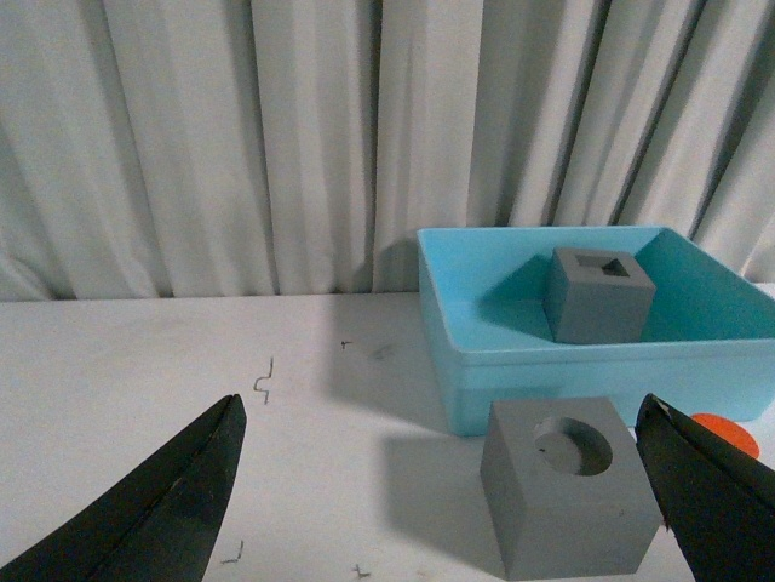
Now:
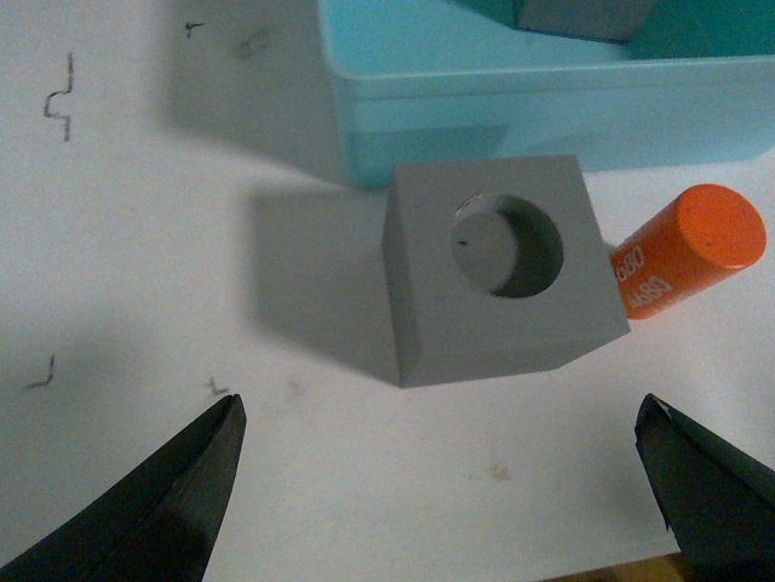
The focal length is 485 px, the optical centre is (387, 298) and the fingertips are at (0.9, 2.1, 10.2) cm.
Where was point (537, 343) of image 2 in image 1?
[608, 503]
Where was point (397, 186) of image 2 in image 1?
[495, 412]
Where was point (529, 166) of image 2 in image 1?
[578, 402]
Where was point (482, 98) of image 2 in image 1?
[545, 366]
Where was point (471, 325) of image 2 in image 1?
[558, 490]
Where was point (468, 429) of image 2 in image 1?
out of view
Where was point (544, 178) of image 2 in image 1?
[590, 409]
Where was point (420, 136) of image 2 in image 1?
[506, 392]
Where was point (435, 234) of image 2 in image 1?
[524, 439]
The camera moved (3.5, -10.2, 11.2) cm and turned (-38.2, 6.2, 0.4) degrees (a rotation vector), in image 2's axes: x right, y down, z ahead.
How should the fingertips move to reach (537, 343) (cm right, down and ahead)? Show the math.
Same point in image 1: (608, 503)
Lens distortion: small
With the camera's turn undone = (608, 503) rotated by (38.2, -6.2, -0.4) degrees = (538, 163)
Disparity in y = 163 - 343 = -180 px
Pixels from centre = 163 - 298 = -135 px
Depth = (focal length * move down - pixels from centre * move ahead) / disparity = (485 * (-10.2) - (-135) * 11.2) / (-180) = (-4947 - (-1512)) / (-180) = -3435 / (-180) = 19.1 cm
Right of the camera = (x - centre x) * depth / focal length = (537 - 387) * 19.1 / 485 = 5.9 cm
Down from the camera = (y - centre y) * depth / focal length = (343 - 298) * 19.1 / 485 = 1.8 cm
Offset = (right, down, depth) - fingertips = (5.9, 1.8, 19.1) - (0.9, 2.1, 10.2) = (5.0, -0.3, 8.9) cm
Between the fingers? no
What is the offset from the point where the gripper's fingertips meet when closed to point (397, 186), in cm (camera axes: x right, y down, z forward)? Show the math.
Same point in image 1: (495, 412)
Lens distortion: small
With the camera's turn undone = (495, 412) rotated by (38.2, -6.2, -0.4) degrees = (445, 72)
Disparity in y = 72 - 186 = -114 px
Pixels from centre = 72 - 298 = -226 px
Depth = (focal length * move down - pixels from centre * move ahead) / disparity = (485 * (-10.2) - (-226) * 11.2) / (-114) = (-4947 - (-2531.2)) / (-114) = -2415.8 / (-114) = 21.2 cm
Right of the camera = (x - centre x) * depth / focal length = (397 - 387) * 21.2 / 485 = 0.4 cm
Down from the camera = (y - centre y) * depth / focal length = (186 - 298) * 21.2 / 485 = -4.9 cm
Offset = (right, down, depth) - fingertips = (0.4, -4.9, 21.2) - (0.9, 2.1, 10.2) = (-0.5, -7.0, 11.0) cm
Between the fingers? no
